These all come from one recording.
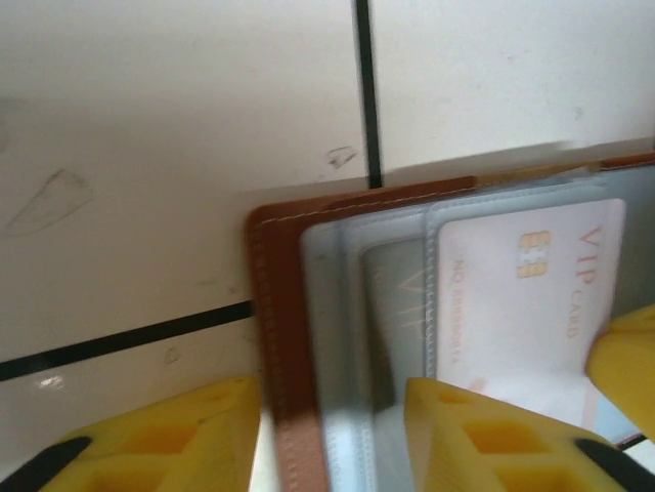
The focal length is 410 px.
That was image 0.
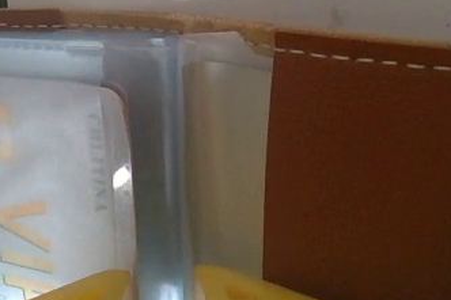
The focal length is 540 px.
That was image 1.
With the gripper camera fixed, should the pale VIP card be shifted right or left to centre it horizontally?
right

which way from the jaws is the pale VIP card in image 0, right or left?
right

